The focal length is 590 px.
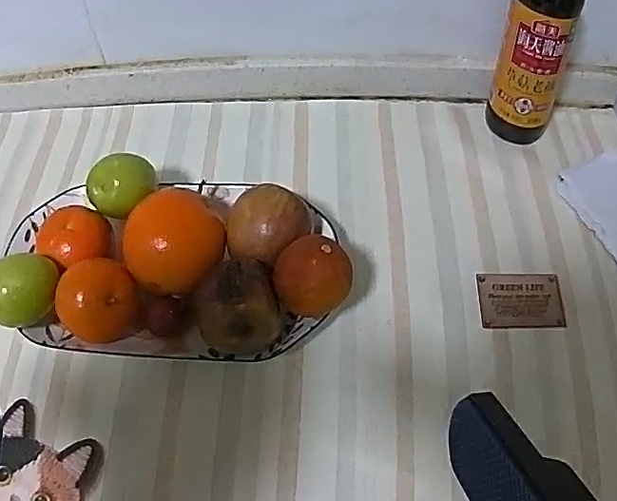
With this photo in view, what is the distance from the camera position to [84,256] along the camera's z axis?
1.381ft

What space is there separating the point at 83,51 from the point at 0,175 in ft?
0.50

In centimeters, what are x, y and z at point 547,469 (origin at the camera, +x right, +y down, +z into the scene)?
(4.3, 3.8, 9.2)

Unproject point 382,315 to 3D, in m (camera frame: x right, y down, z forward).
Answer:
(0.058, 0.050, 0.450)

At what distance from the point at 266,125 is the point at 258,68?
0.06 metres

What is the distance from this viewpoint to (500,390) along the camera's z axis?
1.361 feet

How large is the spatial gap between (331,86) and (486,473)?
0.51m

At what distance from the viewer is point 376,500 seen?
0.37 m

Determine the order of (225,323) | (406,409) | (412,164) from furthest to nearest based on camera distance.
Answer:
(412,164) > (406,409) > (225,323)

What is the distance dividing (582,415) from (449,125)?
0.30 metres

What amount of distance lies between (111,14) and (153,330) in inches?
11.83

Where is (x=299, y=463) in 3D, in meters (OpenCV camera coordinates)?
(-0.003, 0.146, 0.387)

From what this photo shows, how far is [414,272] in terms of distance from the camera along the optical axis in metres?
0.47

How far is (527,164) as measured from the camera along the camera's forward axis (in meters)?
0.53

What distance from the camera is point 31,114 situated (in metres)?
0.58

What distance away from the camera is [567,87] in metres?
0.56

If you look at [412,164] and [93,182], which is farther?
[412,164]

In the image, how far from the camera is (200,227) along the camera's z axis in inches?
16.06

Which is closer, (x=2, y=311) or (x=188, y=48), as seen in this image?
(x=2, y=311)

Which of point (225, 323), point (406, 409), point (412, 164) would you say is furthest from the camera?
point (412, 164)

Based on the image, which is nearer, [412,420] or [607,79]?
[412,420]

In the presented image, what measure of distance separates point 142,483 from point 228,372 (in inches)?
4.08

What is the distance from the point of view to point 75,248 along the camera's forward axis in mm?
420
